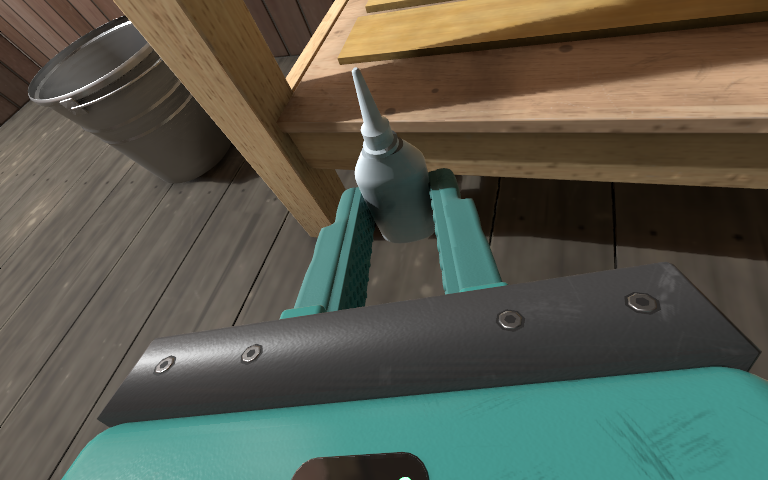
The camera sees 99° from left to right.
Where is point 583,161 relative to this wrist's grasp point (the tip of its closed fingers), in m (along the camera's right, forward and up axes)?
(0.183, 0.164, 0.055)

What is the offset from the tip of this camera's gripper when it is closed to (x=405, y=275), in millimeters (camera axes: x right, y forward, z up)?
(26, 360, -74)

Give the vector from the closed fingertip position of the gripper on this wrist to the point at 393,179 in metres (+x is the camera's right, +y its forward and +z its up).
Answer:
(-0.004, -0.025, 0.004)

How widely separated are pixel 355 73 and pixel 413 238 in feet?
0.274

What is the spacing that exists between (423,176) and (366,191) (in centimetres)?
2.3

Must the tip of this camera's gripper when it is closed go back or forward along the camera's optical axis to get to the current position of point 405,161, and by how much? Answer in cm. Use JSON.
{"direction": "back", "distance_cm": 2.8}

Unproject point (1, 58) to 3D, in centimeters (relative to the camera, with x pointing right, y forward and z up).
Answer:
(-142.9, 123.5, 67.8)

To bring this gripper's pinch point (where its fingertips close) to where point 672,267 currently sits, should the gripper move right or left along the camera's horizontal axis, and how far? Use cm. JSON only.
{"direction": "right", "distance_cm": 4.3}

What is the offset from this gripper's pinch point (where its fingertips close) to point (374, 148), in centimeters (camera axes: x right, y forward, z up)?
(-1.1, -3.4, 1.3)

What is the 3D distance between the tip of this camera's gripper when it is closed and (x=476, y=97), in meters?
0.215

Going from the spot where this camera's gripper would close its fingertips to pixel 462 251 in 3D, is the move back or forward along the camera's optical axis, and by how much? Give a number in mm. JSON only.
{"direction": "back", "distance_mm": 57}

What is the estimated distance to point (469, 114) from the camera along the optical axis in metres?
0.304

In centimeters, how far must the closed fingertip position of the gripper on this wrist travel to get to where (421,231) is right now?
2.0

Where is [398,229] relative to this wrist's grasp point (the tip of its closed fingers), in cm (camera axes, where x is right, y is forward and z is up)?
(-0.1, 0.3, -1.5)

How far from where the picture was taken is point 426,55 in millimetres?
367

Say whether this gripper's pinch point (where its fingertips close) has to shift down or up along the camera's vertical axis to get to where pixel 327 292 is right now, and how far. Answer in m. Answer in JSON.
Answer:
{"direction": "down", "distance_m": 0.034}

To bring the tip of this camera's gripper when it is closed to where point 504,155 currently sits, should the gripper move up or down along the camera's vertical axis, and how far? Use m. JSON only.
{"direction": "up", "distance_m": 0.066}

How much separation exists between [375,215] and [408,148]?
36 mm

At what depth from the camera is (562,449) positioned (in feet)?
0.132

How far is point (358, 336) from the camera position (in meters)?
0.063
